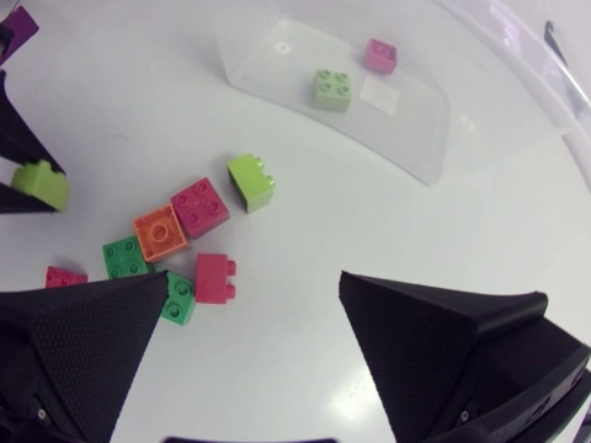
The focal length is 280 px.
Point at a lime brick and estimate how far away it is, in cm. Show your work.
Pixel: (251, 181)
Endpoints: (237, 188), (266, 173)
Apparent size = √((266 - 237)² + (188 - 173)²) = 33 px
Actual size ≈ 2.2 cm
Depth = focal length × actual size / apparent size = 280 × 2.2 / 33 = 18.7 cm
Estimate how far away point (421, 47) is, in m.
0.24
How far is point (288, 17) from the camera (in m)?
0.28
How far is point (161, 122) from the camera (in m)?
0.23
